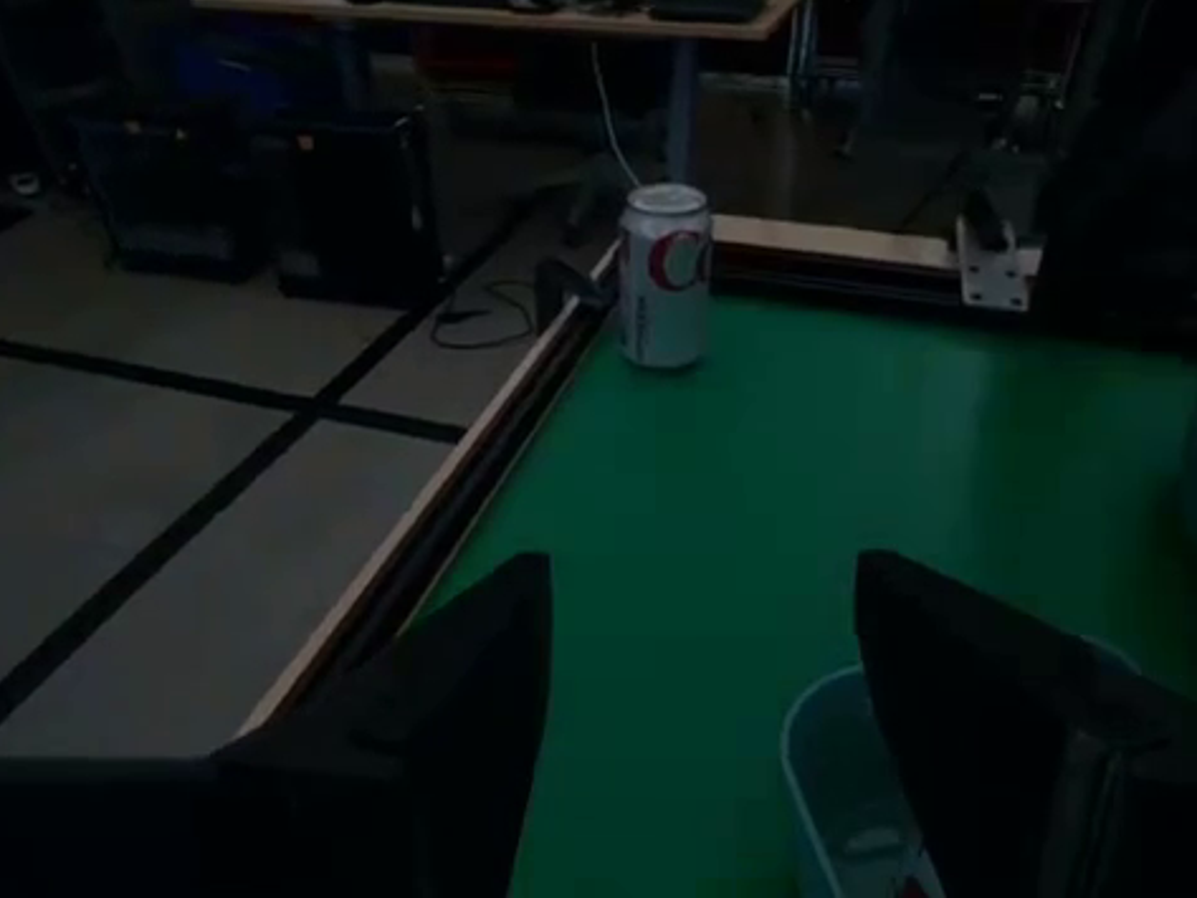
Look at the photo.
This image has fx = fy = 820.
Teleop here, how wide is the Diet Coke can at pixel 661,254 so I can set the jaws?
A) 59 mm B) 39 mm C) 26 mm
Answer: A) 59 mm
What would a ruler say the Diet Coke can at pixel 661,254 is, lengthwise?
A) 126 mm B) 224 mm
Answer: A) 126 mm
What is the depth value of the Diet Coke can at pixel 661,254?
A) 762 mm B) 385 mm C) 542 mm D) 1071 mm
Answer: C) 542 mm
